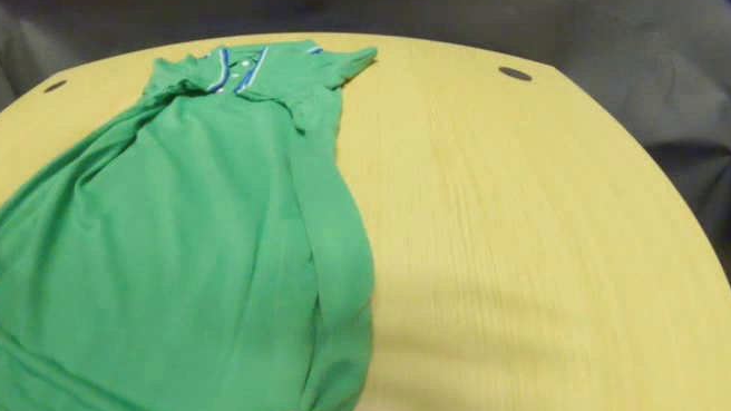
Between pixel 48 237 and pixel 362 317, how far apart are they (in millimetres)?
232

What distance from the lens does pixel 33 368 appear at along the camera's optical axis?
0.401 feet

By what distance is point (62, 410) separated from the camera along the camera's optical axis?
11.1 cm

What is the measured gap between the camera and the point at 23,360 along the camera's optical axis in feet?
0.404

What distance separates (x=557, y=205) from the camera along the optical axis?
0.271 metres

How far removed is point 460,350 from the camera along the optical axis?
169mm

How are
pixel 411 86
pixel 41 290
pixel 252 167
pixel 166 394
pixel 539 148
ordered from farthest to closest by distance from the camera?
1. pixel 411 86
2. pixel 539 148
3. pixel 252 167
4. pixel 41 290
5. pixel 166 394

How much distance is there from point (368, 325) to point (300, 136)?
7.67 inches

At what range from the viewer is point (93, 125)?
342 mm

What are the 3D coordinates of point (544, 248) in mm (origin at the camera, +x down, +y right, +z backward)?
(25, 125, -232)

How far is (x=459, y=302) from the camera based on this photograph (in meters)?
0.192

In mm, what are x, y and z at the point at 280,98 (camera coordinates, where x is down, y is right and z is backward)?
(-131, -81, -363)

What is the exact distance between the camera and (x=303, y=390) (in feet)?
0.470

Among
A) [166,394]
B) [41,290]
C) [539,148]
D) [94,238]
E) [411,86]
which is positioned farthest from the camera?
[411,86]

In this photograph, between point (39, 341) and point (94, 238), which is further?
point (94, 238)

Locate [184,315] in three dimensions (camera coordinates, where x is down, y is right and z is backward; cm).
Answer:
(6.3, -9.5, -16.8)

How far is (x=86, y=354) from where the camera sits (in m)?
0.140

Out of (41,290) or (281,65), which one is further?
(281,65)

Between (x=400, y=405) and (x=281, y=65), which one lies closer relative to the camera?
(x=400, y=405)

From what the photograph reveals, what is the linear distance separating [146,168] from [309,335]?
0.683 ft

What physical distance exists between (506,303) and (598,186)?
0.208m

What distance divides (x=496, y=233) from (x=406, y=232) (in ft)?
0.208

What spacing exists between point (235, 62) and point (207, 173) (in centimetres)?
28.6
